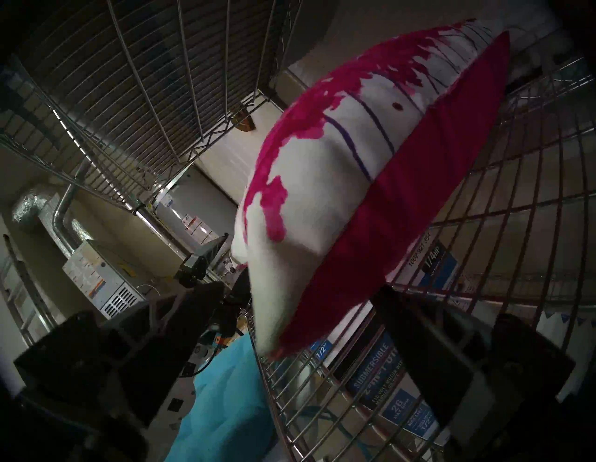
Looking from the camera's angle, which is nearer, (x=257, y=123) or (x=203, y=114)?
(x=203, y=114)

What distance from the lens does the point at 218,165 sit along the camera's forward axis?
182.5cm

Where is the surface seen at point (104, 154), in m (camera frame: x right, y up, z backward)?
(-0.271, 0.101, -0.282)

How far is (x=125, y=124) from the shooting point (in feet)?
0.94

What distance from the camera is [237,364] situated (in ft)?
2.02

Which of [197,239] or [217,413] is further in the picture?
[197,239]

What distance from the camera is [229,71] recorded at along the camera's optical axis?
1.270ft

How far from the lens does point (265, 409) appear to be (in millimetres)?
412

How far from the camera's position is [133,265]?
211.2cm

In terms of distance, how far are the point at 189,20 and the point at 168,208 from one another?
2105 millimetres

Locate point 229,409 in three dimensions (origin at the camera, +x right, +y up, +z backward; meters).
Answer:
(-0.150, -0.424, -0.462)

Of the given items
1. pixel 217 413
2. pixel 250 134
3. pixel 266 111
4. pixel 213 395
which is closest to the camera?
pixel 217 413

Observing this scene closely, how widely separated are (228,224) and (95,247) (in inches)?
46.06

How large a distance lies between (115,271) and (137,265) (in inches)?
20.19

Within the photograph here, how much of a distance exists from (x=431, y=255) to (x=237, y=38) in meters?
0.44

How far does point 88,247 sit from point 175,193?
2.861 ft

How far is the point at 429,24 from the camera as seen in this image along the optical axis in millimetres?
335

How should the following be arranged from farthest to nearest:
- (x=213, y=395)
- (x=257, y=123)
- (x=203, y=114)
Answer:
(x=257, y=123) → (x=213, y=395) → (x=203, y=114)

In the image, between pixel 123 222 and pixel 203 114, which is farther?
pixel 123 222

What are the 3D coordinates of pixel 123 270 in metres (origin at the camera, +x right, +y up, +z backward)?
(-1.498, -0.396, -1.809)

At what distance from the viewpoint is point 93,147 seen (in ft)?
0.85

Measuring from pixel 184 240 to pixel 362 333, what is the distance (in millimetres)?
2243

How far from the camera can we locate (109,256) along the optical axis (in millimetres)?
1791
